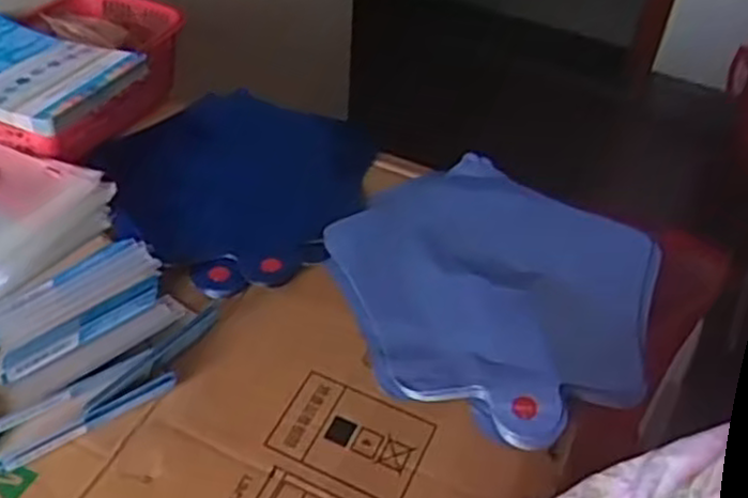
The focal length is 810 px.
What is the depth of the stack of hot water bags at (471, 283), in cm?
61.2
